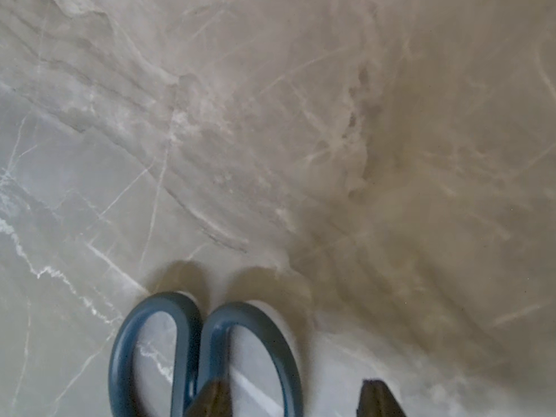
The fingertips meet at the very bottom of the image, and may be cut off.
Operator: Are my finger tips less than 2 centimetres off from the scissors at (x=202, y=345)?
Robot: nope
